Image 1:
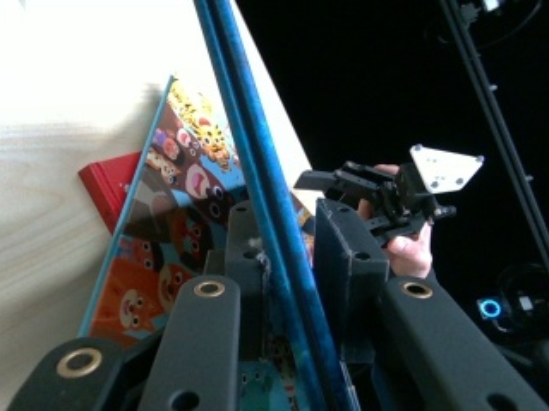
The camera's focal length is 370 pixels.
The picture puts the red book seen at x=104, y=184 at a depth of 21 centimeters.
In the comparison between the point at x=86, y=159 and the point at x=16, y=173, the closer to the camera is the point at x=16, y=173.
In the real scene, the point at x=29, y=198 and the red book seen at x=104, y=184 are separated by 4 centimeters, point to point.
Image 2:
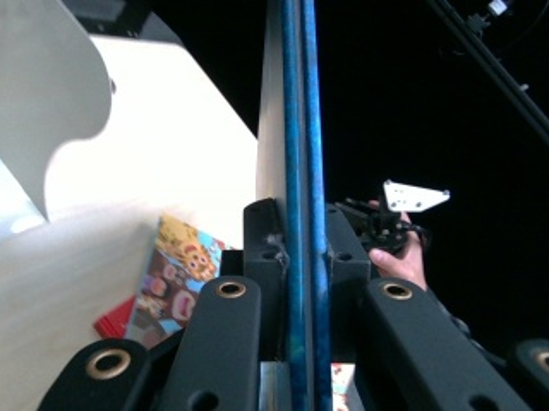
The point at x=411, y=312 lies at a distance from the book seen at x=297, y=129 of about 5 centimeters.
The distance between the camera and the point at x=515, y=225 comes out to 118 centimeters.
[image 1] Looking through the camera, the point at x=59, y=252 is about 19 centimeters away.
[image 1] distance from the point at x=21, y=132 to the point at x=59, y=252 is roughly 7 centimeters
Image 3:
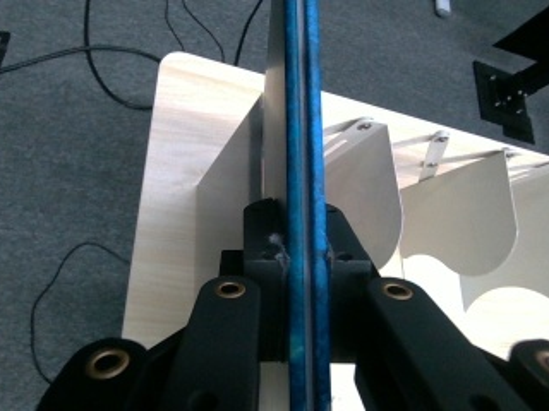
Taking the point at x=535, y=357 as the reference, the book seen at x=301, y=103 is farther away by 3 centimeters.
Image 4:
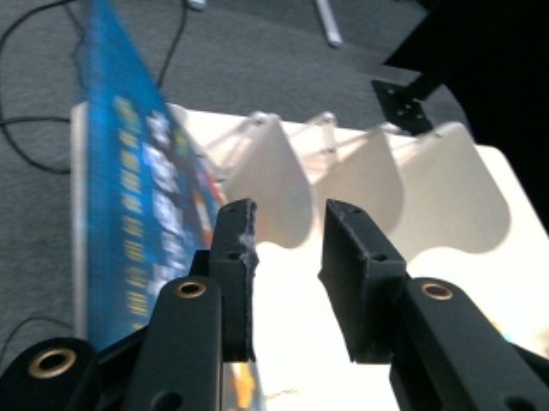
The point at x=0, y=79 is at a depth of 101 centimeters.
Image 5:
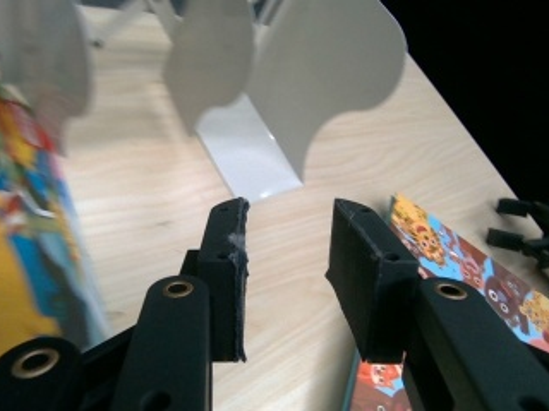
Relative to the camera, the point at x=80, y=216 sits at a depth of 27 centimeters.
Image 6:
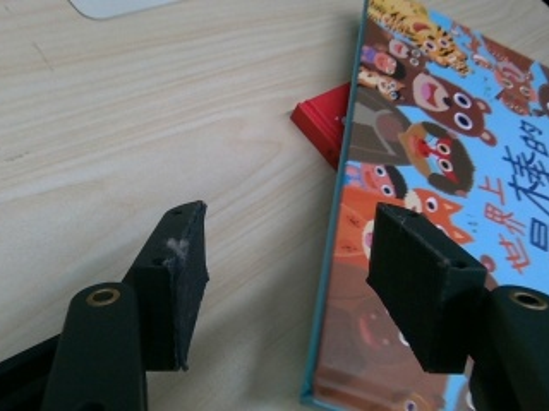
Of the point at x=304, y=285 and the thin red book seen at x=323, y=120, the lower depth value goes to the point at x=304, y=285.
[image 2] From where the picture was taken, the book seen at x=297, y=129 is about 9 centimeters away.
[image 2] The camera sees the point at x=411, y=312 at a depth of 7 centimeters.
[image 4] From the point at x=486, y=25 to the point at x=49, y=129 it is 165 centimeters.
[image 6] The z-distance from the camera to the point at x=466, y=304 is 7 centimeters.
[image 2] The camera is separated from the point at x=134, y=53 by 57 centimeters.
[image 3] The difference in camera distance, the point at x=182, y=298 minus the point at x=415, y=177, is -6 centimeters.
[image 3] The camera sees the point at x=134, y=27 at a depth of 106 centimeters.
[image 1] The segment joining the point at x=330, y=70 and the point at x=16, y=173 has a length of 124 centimeters.
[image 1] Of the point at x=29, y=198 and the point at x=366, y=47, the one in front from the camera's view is the point at x=29, y=198.
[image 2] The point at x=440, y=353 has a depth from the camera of 6 centimeters.
